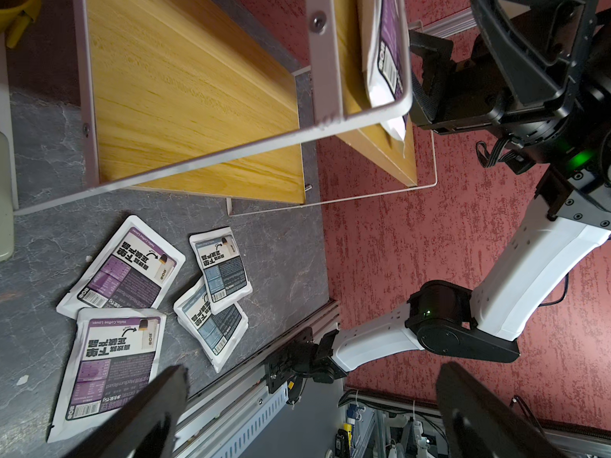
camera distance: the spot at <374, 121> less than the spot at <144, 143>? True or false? true
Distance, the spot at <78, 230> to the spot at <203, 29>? roughly 0.246 m
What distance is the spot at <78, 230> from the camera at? Its depth is about 0.302 m.
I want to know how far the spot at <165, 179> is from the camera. 0.218 m.
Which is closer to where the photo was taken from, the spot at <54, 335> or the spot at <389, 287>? It looks like the spot at <54, 335> is nearer.
